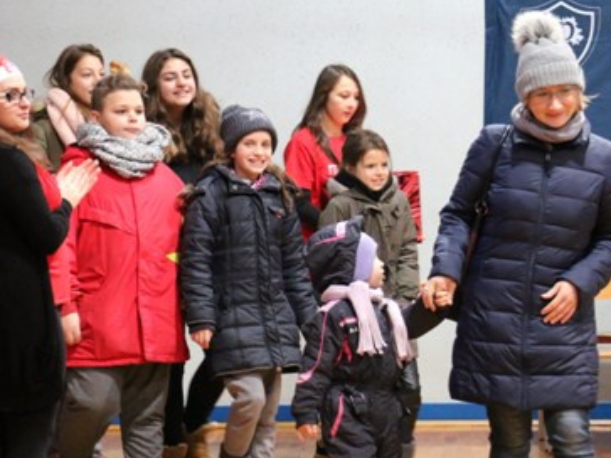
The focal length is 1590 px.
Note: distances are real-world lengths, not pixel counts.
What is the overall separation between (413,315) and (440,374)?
350cm

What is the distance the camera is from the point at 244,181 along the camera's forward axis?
18.5 feet

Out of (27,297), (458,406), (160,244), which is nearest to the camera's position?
(27,297)

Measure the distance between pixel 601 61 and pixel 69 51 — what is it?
3124mm

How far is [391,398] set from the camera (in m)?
4.72

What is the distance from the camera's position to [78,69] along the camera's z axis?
6123 millimetres

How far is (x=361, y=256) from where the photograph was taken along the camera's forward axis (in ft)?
15.6

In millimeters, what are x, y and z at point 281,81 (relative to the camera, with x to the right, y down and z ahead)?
(-122, -764, 8242)

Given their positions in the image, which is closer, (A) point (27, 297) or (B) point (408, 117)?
(A) point (27, 297)

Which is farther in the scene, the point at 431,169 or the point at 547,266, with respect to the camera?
the point at 431,169

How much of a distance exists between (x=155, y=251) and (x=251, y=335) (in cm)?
45

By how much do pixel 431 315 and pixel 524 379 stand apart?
1.22 ft

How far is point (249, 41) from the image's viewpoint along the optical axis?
8245mm

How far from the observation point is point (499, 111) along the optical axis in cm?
819

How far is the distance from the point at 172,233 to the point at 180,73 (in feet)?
2.38

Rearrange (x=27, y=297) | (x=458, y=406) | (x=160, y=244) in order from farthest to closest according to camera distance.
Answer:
(x=458, y=406)
(x=160, y=244)
(x=27, y=297)

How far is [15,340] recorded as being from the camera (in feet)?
14.7

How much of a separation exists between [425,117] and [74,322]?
10.9 ft

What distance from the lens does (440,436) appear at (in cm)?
777

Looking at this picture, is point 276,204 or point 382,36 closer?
point 276,204

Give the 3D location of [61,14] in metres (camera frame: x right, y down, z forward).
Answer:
(-1.27, -1.12, 8.29)

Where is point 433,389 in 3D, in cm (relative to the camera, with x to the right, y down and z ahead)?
(67, 84, 825)

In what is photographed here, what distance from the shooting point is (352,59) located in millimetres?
8209
